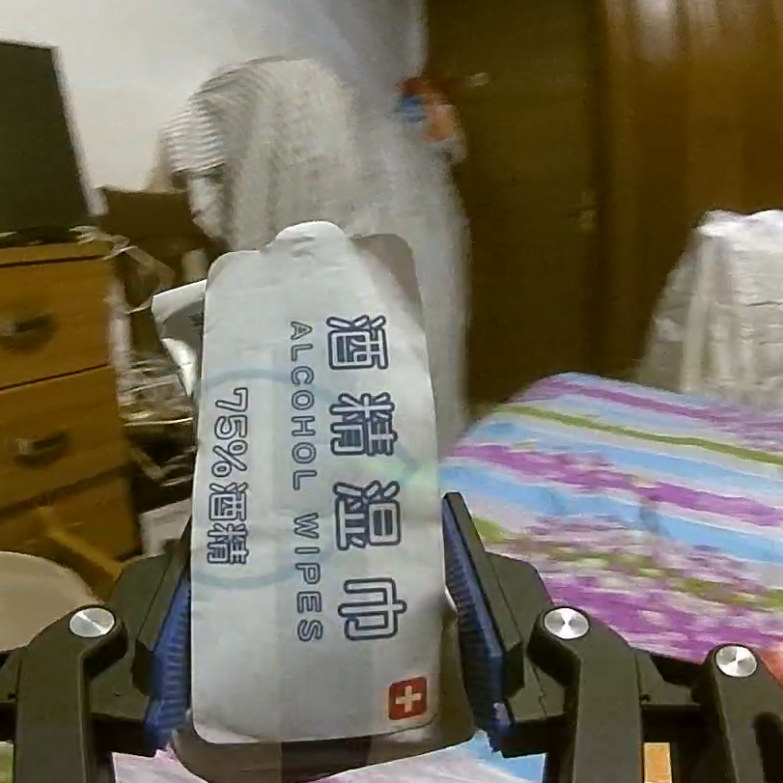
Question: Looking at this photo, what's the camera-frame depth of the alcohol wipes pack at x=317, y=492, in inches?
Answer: 3.8 inches

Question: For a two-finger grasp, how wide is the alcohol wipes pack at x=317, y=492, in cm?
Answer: 4.2 centimeters

